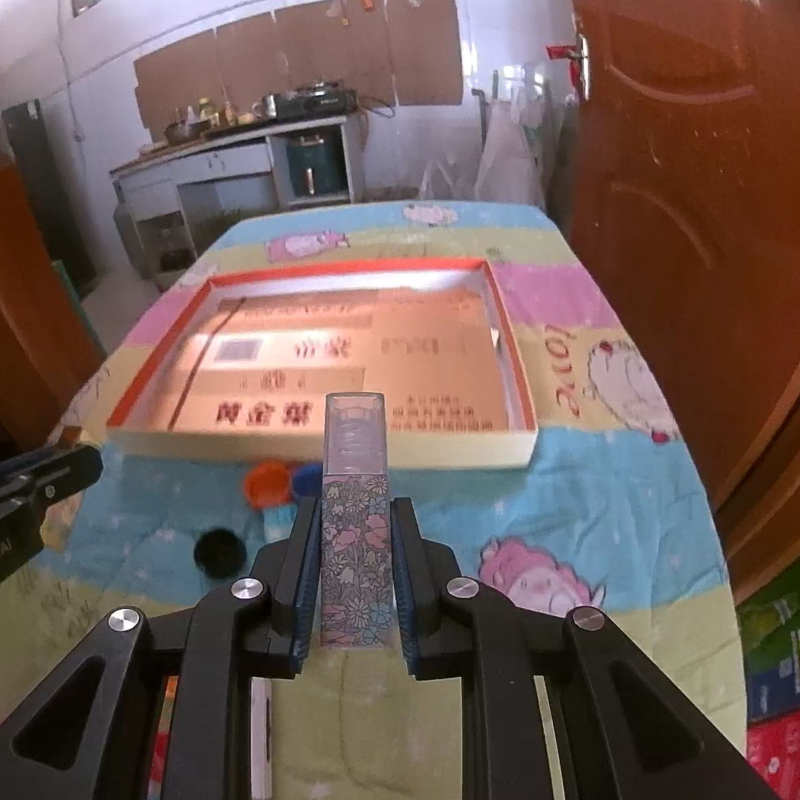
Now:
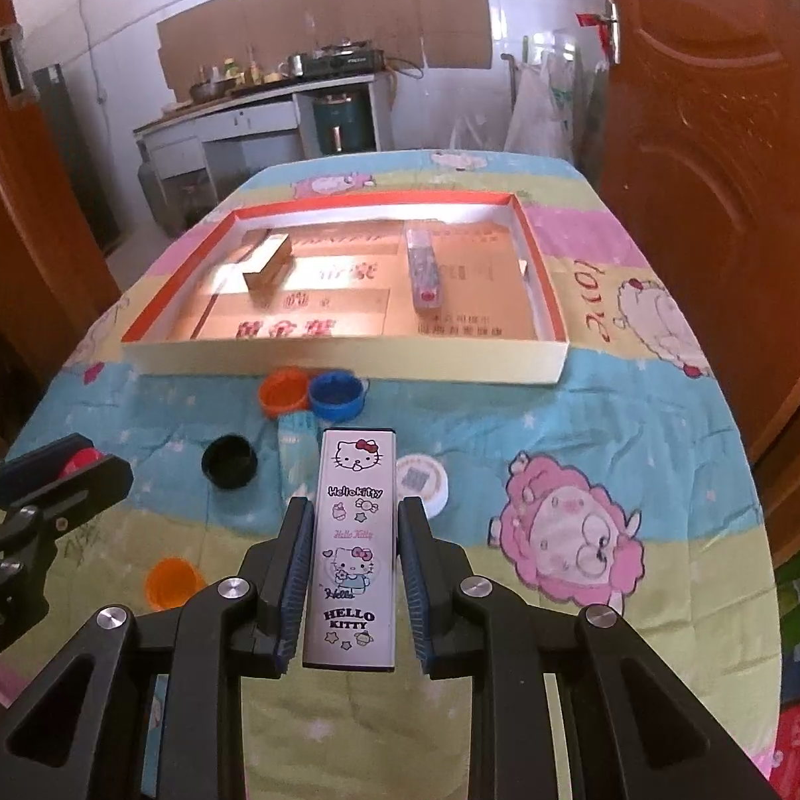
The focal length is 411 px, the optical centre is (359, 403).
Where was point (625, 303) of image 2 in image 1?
[595, 370]
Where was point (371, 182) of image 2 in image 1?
[344, 242]
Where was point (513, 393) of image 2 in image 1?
[485, 478]
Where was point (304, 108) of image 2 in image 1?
[277, 150]
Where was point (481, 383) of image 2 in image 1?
[454, 469]
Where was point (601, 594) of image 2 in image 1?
hidden
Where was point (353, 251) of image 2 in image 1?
[327, 323]
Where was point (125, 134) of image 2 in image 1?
[101, 175]
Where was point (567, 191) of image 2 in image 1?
[538, 244]
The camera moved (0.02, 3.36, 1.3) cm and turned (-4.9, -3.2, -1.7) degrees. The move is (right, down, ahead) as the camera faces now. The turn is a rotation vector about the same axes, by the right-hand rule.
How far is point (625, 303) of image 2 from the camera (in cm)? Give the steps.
Match in image 1: (595, 370)
Lens distortion: too large to triangulate
Depth by eye ≈ 26.8 cm
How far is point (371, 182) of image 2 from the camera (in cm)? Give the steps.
Match in image 1: (344, 242)
Lens distortion: too large to triangulate
Depth by eye ≈ 48.9 cm
